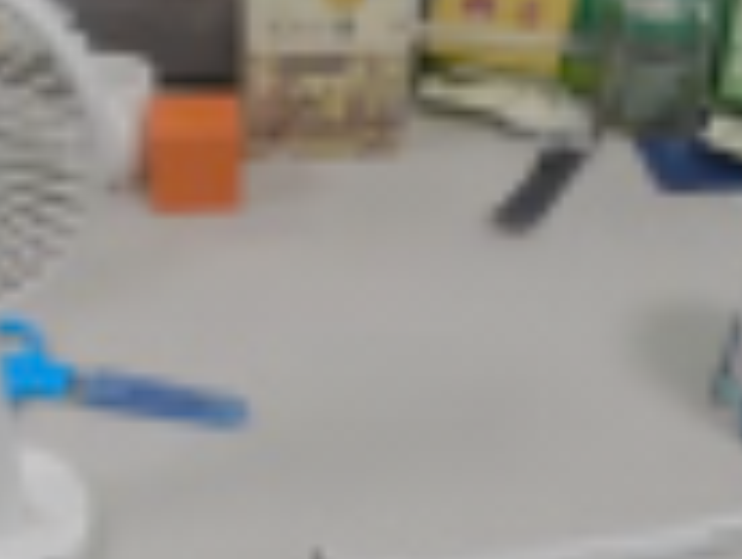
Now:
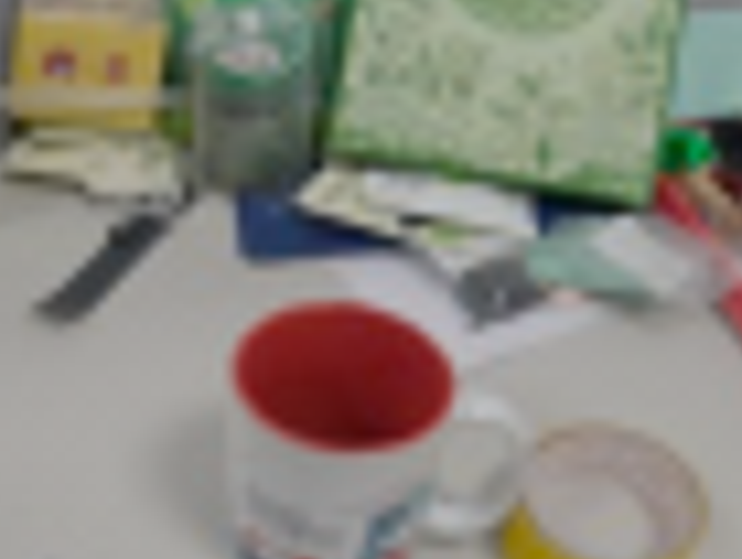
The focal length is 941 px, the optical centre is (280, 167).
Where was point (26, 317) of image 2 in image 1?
[481, 223]
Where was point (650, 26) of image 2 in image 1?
out of view
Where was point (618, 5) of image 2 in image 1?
out of view
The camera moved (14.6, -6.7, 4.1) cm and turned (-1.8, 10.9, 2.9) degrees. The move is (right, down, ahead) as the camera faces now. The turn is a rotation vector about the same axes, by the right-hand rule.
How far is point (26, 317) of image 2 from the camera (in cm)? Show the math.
In image 1: (481, 223)
Lens distortion: too large to triangulate
Depth by eye ≈ 48.5 cm
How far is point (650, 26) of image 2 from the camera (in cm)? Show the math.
In image 1: out of view, so can't triangulate
Depth by eye ≈ 54.4 cm
